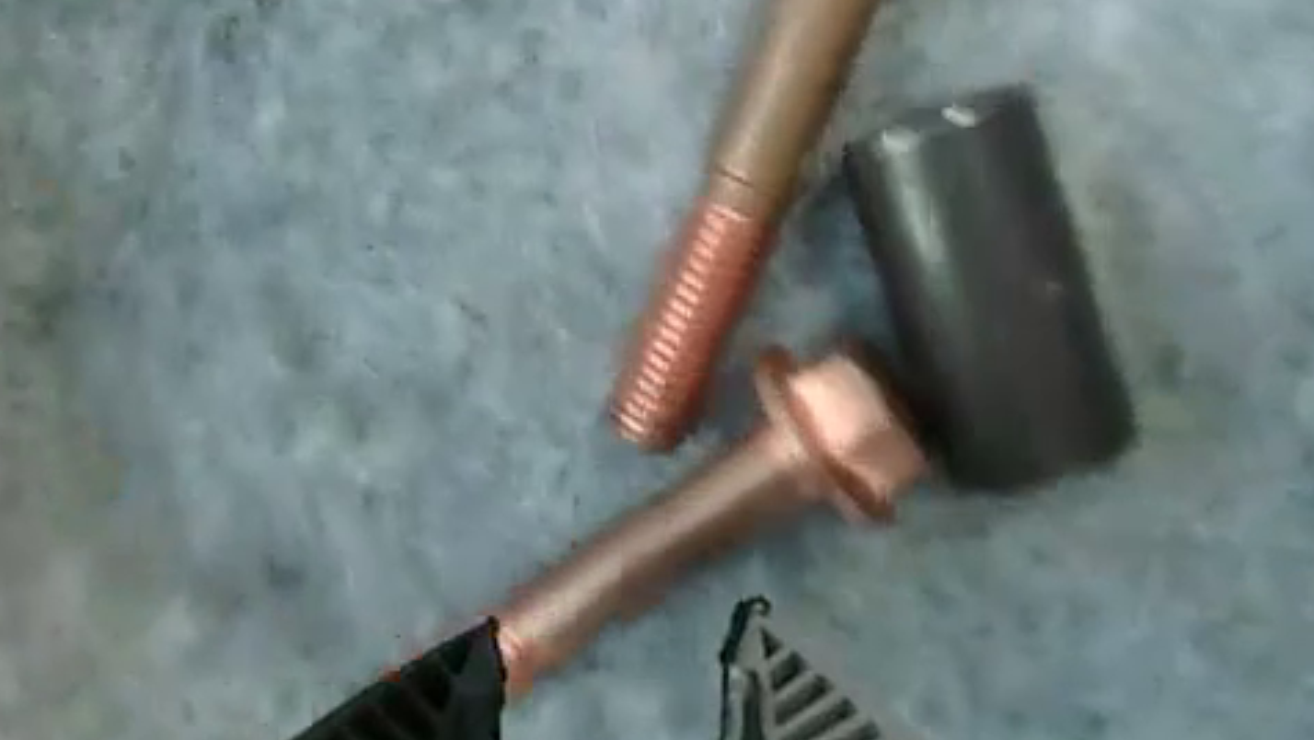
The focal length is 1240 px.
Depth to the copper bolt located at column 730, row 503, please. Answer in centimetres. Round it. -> ~13 centimetres
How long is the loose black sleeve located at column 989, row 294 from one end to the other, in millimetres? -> ~35 millimetres
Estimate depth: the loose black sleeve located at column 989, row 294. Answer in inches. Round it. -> ~4 inches
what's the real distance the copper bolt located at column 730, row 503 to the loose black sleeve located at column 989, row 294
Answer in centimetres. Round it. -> ~3 centimetres
